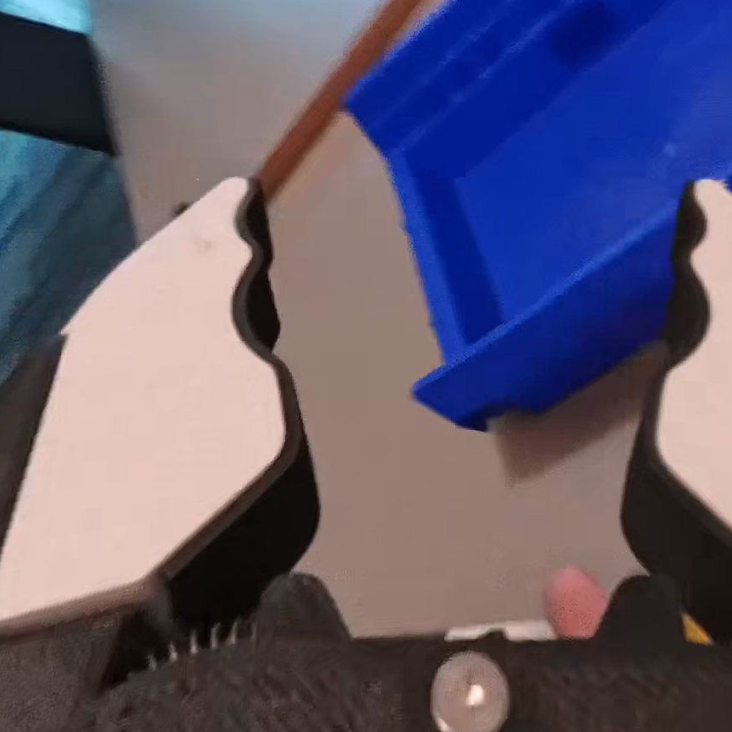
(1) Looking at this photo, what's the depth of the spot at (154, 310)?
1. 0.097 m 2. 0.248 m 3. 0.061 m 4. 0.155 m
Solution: 1. 0.097 m
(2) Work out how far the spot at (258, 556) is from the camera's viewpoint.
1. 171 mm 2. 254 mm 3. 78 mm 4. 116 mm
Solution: 3. 78 mm
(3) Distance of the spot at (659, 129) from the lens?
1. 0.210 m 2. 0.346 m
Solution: 2. 0.346 m
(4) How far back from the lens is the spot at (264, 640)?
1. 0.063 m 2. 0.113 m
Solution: 1. 0.063 m
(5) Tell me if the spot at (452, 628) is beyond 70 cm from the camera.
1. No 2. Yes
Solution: 1. No
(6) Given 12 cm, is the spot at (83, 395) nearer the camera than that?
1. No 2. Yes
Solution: 2. Yes
